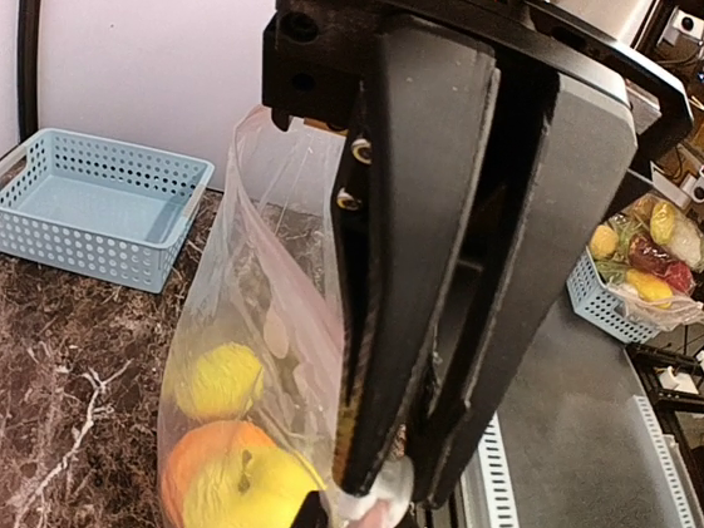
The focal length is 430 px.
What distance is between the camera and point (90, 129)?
0.669 metres

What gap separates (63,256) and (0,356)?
14.5 centimetres

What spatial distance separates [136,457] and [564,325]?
0.700 meters

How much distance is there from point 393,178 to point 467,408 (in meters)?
0.037

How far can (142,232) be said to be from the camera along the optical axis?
545 millimetres

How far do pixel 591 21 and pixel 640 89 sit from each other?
2.0 cm

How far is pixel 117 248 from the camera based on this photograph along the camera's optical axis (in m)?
0.429

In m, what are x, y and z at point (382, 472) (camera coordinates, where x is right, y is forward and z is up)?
(0.005, 0.070, -0.037)

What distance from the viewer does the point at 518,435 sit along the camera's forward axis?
48.9 centimetres

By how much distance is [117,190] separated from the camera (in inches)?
23.43

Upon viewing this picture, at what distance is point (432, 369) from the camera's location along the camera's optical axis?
0.285 ft

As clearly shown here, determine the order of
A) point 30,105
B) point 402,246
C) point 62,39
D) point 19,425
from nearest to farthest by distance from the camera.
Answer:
point 402,246 < point 19,425 < point 62,39 < point 30,105

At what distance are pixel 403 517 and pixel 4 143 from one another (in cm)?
87.1

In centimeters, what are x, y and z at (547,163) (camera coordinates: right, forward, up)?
(3.1, 6.3, 1.6)

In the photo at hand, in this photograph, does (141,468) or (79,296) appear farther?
(79,296)

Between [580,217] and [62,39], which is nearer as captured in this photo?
[580,217]

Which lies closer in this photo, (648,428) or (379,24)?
(379,24)

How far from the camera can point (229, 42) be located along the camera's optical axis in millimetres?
597

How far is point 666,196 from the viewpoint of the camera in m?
0.654

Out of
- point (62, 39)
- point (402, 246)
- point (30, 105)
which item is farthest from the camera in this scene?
point (30, 105)

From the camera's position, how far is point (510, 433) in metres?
0.488

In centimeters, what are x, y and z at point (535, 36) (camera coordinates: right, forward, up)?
(3.4, 6.8, 4.3)
